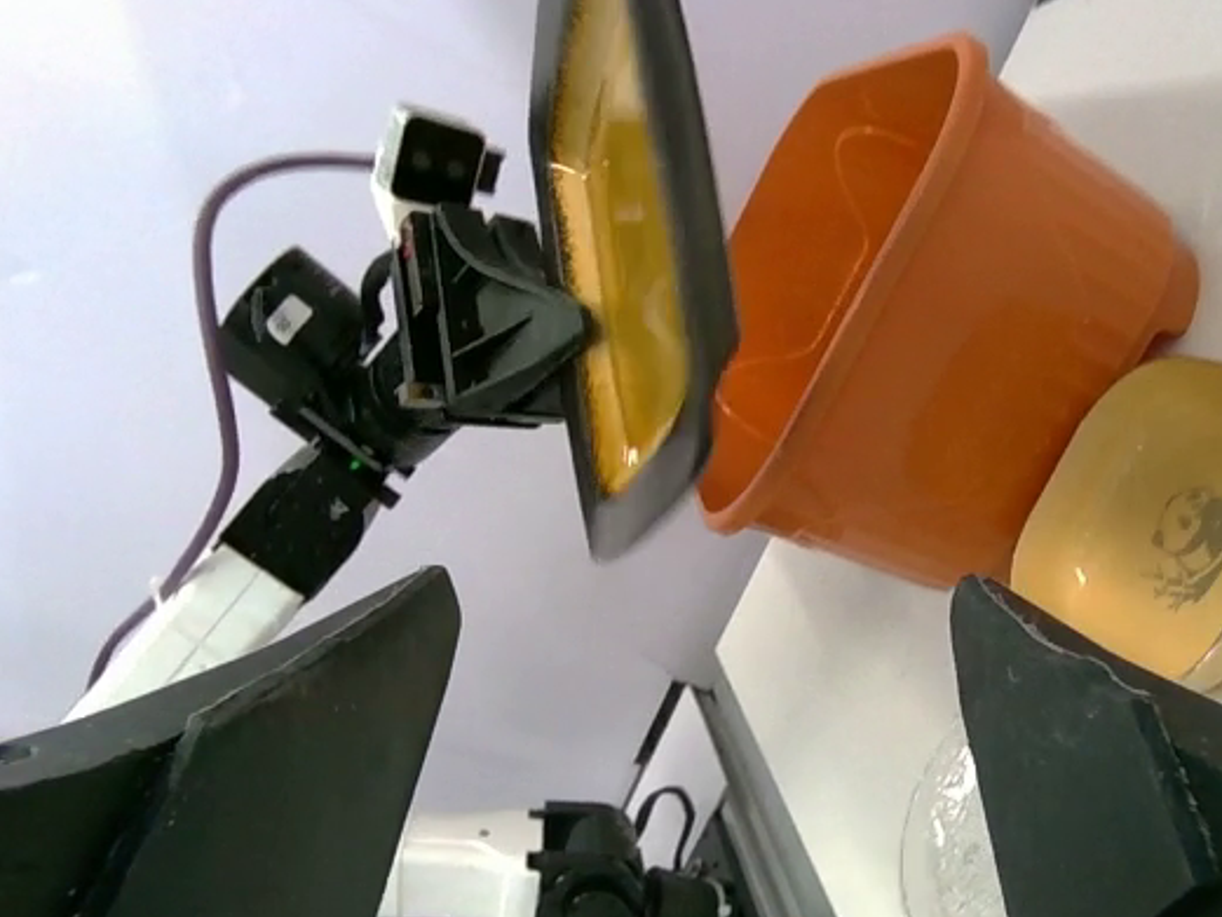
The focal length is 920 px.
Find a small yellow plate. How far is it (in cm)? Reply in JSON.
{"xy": [1180, 514], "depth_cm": 41.2}
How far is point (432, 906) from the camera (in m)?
0.569
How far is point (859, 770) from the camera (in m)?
0.574
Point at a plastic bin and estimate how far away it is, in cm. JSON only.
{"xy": [953, 275], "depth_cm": 41.5}
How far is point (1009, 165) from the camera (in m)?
0.409
